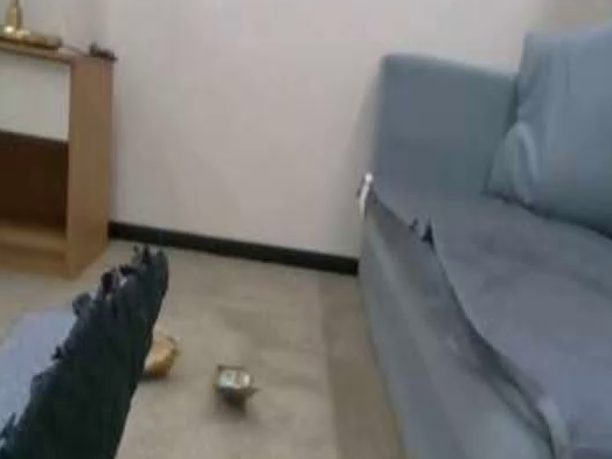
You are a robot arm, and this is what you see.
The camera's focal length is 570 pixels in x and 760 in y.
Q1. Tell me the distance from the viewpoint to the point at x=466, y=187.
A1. approximately 1.77 meters

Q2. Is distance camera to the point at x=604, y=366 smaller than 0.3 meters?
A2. no

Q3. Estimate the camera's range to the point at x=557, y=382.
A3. approximately 0.51 meters

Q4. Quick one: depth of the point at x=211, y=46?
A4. approximately 1.90 meters

